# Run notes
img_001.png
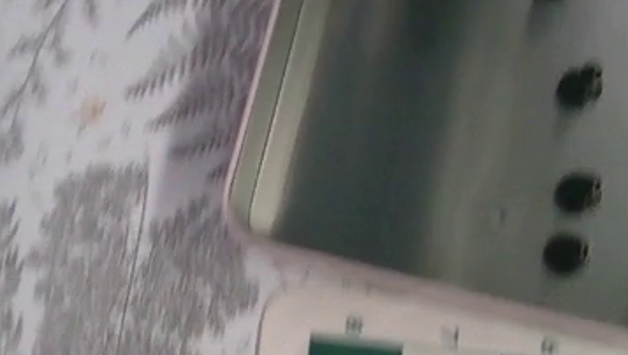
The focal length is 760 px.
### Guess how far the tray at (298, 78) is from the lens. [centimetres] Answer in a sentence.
The camera is separated from the tray at (298, 78) by 33.8 centimeters.

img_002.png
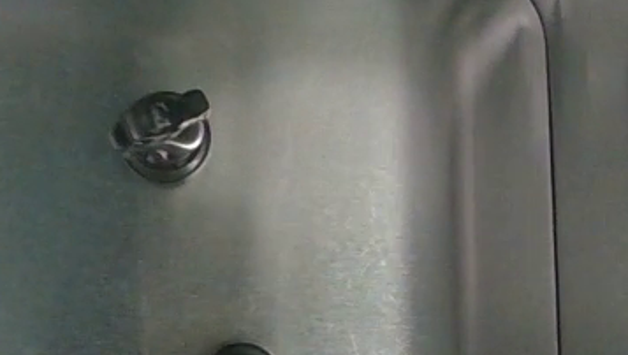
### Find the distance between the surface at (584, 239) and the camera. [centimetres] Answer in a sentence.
Relative to the camera, the surface at (584, 239) sits at a depth of 14.9 centimeters.

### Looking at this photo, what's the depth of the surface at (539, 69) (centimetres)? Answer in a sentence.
Judging by eye, the surface at (539, 69) is 16.3 centimeters from the camera.

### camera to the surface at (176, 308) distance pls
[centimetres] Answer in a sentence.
In camera coordinates, the surface at (176, 308) has a depth of 14.9 centimeters.

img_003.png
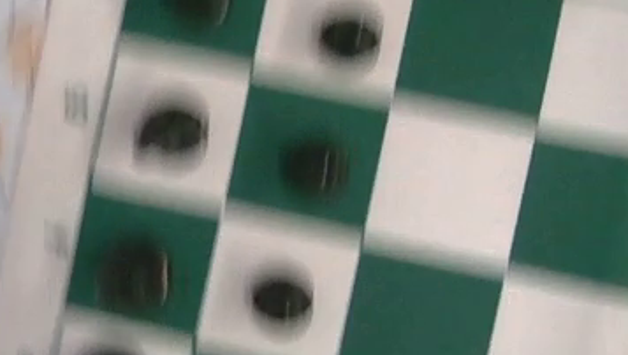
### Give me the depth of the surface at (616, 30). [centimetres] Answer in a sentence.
The distance from the camera to the surface at (616, 30) is 20.5 centimeters.

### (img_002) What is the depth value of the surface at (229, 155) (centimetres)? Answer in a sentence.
In camera coordinates, the surface at (229, 155) has a depth of 15.3 centimeters.

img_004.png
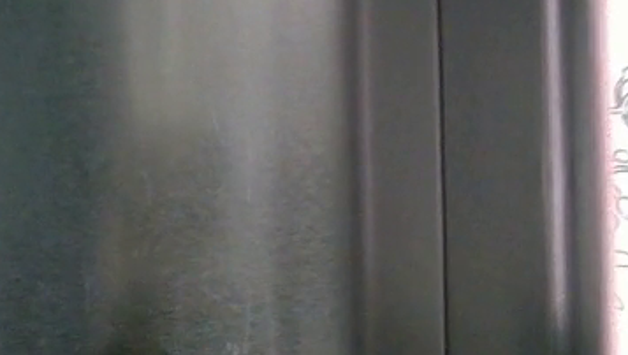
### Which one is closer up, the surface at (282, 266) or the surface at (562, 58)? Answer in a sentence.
Between the surface at (282, 266) and the surface at (562, 58), the one more in the foreground is the surface at (562, 58).

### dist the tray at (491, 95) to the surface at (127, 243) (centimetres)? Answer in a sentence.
As the crow flies, the tray at (491, 95) to the surface at (127, 243) is 6.5 centimeters.

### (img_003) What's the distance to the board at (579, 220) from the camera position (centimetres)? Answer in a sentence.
Relative to the camera, the board at (579, 220) sits at a depth of 20.5 centimeters.

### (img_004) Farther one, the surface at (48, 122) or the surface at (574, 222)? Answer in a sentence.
Of the pair the surface at (48, 122) and the surface at (574, 222), the one farther out is the surface at (48, 122).

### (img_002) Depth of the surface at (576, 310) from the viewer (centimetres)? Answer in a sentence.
The photo places the surface at (576, 310) at a depth of 15.2 centimeters.

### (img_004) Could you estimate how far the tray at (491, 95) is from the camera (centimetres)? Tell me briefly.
The depth of the tray at (491, 95) is 11.9 centimeters.

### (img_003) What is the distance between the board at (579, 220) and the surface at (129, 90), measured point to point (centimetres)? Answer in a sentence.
The distance from the board at (579, 220) to the surface at (129, 90) is 12.1 centimeters.

